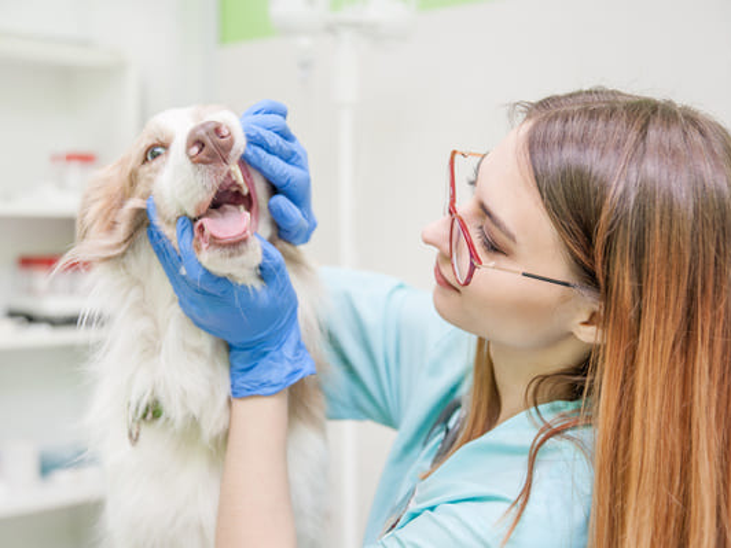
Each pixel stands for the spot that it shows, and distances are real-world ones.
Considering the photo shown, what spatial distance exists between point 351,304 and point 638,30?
70 centimetres

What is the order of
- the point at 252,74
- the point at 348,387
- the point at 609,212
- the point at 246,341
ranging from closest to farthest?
1. the point at 609,212
2. the point at 246,341
3. the point at 348,387
4. the point at 252,74

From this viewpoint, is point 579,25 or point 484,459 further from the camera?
point 579,25

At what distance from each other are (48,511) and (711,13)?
90.4 inches

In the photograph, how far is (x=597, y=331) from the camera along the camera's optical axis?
756 millimetres

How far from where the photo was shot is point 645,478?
2.36ft

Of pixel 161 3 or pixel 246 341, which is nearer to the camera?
pixel 246 341

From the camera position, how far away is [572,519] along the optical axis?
29.4 inches

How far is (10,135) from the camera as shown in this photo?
7.22 feet

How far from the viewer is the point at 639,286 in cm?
72

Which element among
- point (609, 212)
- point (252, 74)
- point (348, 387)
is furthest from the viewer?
point (252, 74)

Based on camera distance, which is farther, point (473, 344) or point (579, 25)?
point (579, 25)

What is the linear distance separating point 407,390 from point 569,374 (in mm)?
337

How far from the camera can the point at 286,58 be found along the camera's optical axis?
2061mm

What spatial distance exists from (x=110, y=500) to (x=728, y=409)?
0.76 metres

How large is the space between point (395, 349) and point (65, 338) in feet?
4.10

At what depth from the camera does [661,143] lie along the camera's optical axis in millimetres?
714

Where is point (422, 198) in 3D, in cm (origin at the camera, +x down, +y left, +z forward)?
(-17, -13, 165)

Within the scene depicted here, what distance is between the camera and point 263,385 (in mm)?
872

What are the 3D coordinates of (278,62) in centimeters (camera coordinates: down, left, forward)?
(-61, 25, 209)

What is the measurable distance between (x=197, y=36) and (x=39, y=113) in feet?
1.79

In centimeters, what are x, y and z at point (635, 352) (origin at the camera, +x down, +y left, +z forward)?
(8, -27, 73)

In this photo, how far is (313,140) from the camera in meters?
1.94
